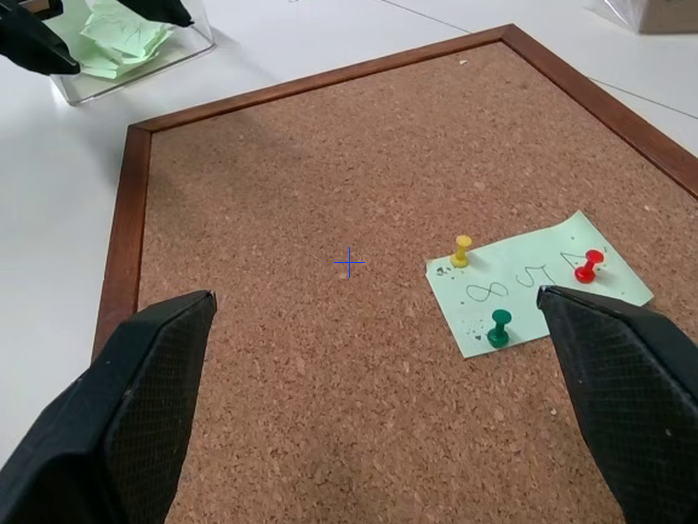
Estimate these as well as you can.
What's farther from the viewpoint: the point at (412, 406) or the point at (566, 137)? The point at (566, 137) is the farther one.
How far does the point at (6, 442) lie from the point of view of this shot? It's 18.5 centimeters away.
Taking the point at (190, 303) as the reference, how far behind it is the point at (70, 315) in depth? 13.7 centimeters more distance.
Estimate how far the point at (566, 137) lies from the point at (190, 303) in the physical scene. About 23.4 centimeters, straight-line.
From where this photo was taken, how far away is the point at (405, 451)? Approximately 15.7 centimeters.
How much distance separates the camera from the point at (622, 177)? 23.1 centimeters, roughly.
